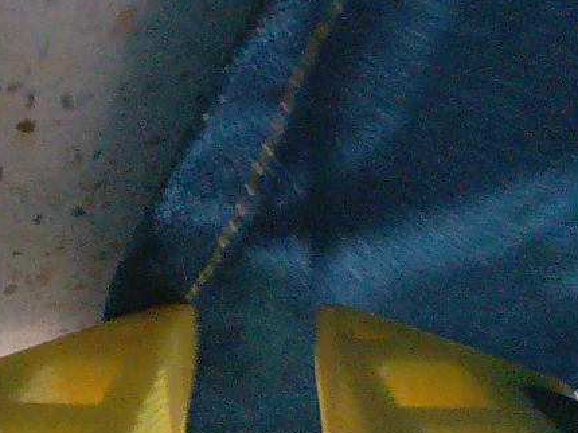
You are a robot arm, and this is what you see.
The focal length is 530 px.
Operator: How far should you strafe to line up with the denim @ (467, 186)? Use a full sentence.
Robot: The left-right offset of the denim @ (467, 186) with respect to the end effector is 4.4 centimetres right.
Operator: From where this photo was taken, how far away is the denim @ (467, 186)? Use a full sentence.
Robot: Seen from the camera, the denim @ (467, 186) lies at a depth of 10.8 centimetres.
